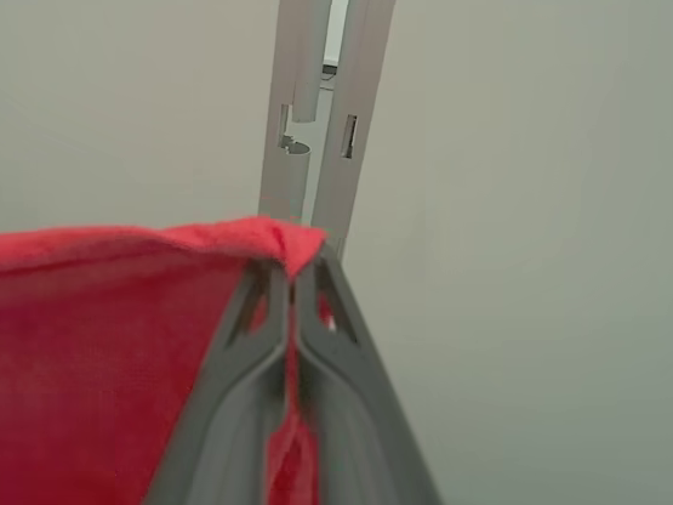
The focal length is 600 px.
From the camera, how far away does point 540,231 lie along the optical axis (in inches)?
19.65

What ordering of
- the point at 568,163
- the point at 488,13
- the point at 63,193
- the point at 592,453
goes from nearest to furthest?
the point at 488,13
the point at 568,163
the point at 63,193
the point at 592,453

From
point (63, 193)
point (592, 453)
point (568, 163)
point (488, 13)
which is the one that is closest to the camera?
point (488, 13)

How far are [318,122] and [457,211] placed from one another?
13.4 cm

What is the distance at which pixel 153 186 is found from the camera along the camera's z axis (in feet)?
1.66

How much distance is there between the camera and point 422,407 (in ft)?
1.95

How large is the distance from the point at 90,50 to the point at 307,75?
0.18 metres

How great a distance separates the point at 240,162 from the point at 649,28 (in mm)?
312

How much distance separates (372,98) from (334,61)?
41 mm

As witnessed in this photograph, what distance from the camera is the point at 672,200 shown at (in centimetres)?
47.8

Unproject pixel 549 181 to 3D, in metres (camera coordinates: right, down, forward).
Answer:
(0.164, -0.055, 0.478)

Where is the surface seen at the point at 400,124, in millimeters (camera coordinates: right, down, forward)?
(50, -99, 466)

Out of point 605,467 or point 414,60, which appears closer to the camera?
point 414,60

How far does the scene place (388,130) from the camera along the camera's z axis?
0.47m

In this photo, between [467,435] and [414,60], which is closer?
[414,60]

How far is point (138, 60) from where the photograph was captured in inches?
17.89

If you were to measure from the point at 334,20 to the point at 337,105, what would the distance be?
0.210 feet

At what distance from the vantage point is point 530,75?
44.2 centimetres

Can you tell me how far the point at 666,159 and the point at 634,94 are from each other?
0.06 meters

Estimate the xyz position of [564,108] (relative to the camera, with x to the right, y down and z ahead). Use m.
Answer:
(0.167, -0.106, 0.452)

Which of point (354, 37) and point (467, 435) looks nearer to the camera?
point (354, 37)

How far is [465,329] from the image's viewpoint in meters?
0.55

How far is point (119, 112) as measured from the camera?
47.6 cm
